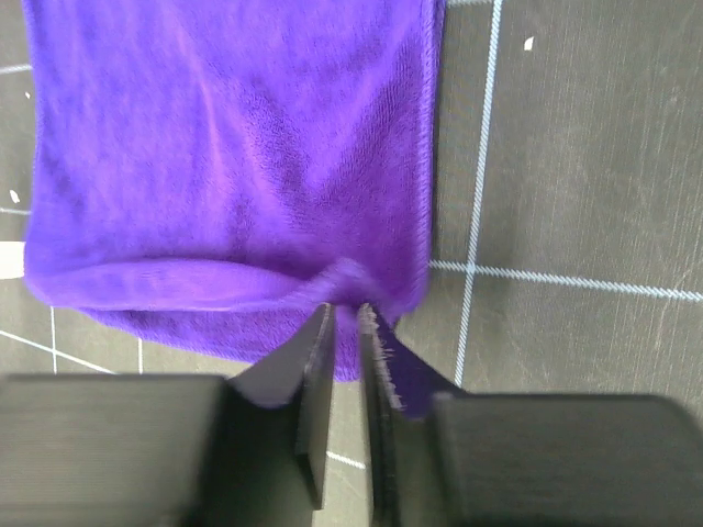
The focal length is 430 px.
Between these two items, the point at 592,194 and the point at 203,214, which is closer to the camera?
the point at 592,194

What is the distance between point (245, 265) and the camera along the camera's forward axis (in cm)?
22.7

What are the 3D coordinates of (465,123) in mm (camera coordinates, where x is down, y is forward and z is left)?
(-58, 178, -46)

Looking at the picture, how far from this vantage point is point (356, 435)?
0.218m

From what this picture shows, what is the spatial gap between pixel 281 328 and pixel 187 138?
121mm

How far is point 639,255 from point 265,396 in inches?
5.79

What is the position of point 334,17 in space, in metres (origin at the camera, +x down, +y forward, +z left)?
(-0.113, 0.196, 0.009)

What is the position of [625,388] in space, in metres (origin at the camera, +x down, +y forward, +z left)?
(0.047, 0.161, -0.103)

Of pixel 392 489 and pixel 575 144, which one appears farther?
pixel 575 144

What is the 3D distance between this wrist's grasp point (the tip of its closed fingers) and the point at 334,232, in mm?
65

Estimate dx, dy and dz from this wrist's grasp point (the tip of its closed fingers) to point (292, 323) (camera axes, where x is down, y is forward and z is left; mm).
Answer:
(13, 70, 28)

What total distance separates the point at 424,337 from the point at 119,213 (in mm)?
207

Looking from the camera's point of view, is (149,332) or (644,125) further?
(149,332)

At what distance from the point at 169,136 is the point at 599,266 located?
0.231 meters

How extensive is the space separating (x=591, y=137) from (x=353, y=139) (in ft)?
0.315

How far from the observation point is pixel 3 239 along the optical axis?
0.358 m

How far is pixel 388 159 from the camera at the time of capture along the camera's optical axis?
0.624ft

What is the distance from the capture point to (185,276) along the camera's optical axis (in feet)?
0.743

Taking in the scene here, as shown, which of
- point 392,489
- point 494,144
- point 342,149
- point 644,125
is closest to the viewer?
point 392,489

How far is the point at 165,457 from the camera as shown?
0.031 m

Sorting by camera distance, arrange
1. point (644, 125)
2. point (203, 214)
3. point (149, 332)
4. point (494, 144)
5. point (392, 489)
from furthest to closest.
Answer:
point (149, 332) → point (203, 214) → point (494, 144) → point (644, 125) → point (392, 489)

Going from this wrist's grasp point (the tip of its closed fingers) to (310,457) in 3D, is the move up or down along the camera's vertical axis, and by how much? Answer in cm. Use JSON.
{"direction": "down", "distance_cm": 1.9}

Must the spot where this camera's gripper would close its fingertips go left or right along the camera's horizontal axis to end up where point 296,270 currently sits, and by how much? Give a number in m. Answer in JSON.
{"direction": "left", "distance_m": 0.026}

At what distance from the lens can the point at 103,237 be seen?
27.7 centimetres

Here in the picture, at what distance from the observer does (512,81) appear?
0.168 m

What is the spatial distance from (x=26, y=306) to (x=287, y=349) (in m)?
0.360

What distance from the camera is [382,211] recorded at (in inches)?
7.64
